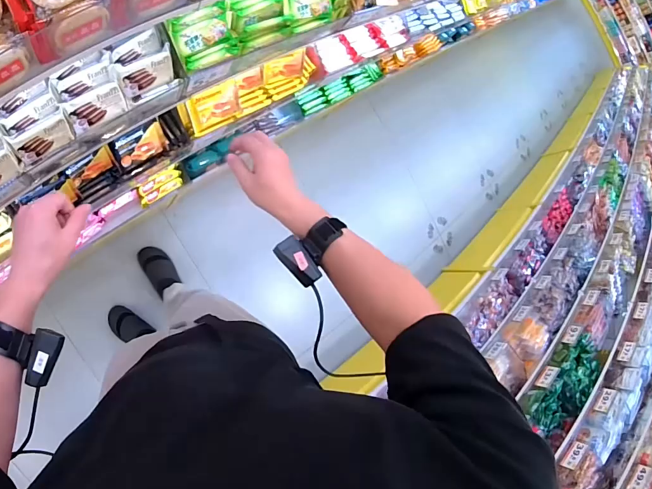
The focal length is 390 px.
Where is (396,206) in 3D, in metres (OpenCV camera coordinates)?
(0.394, -0.203, 2.120)

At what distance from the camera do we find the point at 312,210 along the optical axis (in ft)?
1.787

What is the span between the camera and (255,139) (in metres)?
0.564

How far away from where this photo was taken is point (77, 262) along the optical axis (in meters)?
1.284

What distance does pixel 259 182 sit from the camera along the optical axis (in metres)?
0.542

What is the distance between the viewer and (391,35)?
1.189 meters

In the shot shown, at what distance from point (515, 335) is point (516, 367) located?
5.25 inches

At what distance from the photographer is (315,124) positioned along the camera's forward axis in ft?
5.769

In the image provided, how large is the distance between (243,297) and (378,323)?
3.894 feet

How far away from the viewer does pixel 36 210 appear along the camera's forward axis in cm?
35.5

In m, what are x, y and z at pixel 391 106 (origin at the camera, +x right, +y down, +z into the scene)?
(0.392, -0.748, 2.065)

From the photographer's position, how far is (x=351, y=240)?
525 millimetres

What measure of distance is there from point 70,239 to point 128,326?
1130 millimetres

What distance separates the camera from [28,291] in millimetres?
344

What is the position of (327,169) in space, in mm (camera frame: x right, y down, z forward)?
(15, -361, 1871)

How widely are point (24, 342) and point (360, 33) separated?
1212 millimetres
